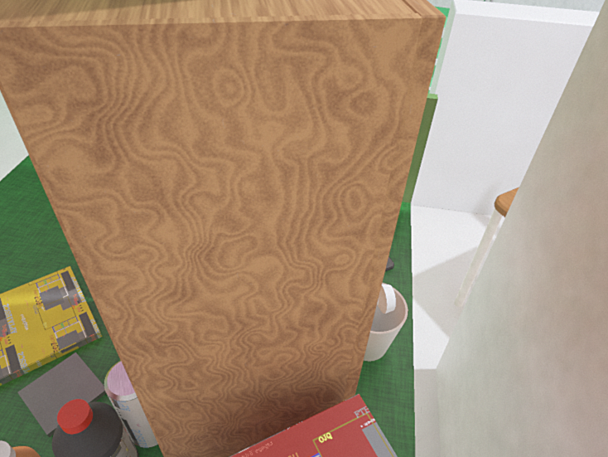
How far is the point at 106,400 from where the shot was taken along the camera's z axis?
0.619 meters

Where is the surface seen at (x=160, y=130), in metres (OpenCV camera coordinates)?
(-0.074, -0.050, 0.232)

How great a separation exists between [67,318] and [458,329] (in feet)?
3.027

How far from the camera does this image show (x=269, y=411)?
0.473 m

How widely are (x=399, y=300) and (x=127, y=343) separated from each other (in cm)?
41.0

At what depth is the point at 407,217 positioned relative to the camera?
91.6 cm

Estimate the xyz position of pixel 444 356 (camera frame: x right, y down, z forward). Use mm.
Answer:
(402, 365, 1295)

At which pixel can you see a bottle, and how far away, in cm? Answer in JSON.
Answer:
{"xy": [93, 439], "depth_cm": 46.5}

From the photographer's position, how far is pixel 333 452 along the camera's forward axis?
1.278ft

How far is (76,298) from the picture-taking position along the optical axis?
72.2 centimetres

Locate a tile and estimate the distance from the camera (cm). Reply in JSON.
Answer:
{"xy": [60, 391], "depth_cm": 61.6}

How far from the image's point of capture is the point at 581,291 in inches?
24.27

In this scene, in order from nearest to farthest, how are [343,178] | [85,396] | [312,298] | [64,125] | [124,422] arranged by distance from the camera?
[64,125] → [343,178] → [312,298] → [124,422] → [85,396]

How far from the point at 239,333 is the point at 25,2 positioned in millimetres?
260

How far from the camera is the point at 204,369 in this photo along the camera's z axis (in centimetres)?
39.5

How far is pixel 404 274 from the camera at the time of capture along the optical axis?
2.643 feet

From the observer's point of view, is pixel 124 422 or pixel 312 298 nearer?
pixel 312 298

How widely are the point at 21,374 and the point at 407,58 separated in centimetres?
67.5

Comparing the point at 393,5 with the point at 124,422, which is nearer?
the point at 393,5
